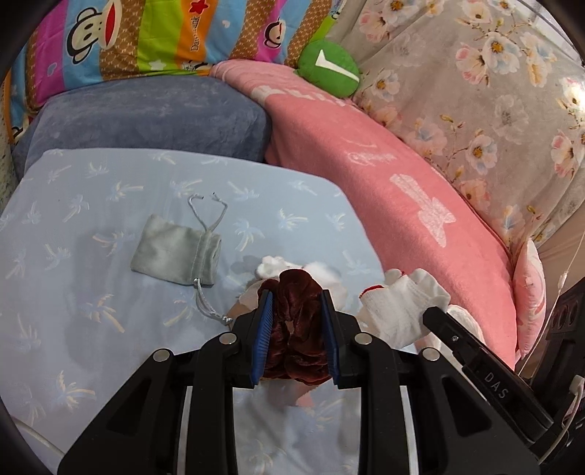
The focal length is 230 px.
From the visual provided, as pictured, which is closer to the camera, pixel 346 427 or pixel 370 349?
pixel 370 349

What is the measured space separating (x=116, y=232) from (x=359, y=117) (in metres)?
0.959

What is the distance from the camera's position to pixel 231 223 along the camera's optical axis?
0.283 metres

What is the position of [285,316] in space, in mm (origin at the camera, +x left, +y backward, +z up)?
(7, -112, -40)

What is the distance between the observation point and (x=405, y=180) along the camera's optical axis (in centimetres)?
56.5

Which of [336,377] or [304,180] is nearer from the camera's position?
[336,377]

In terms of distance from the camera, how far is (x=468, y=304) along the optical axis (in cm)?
37.4

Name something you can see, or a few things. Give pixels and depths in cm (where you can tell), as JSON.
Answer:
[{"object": "green plush", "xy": [327, 67], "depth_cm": 87.0}, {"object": "grey drawstring pouch", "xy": [176, 254], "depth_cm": 21.5}, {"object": "dark red velvet scrunchie", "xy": [297, 330], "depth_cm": 11.0}, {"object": "light blue palm-print cushion", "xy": [109, 310]}, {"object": "blue-grey cushion", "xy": [145, 121], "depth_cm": 36.7}]

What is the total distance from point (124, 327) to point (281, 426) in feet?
0.571

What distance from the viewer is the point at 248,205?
12.42 inches

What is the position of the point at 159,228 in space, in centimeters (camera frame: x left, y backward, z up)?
(15.6, -22.1, 1.2)

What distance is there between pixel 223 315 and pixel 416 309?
0.181m

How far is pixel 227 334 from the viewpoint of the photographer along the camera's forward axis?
0.252ft

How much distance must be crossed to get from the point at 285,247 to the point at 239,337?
0.220 m

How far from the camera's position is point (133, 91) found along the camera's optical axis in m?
0.421

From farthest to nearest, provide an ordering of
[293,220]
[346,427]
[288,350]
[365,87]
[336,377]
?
[365,87]
[293,220]
[346,427]
[288,350]
[336,377]

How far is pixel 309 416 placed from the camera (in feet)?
0.561

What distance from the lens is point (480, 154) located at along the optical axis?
2.244 ft
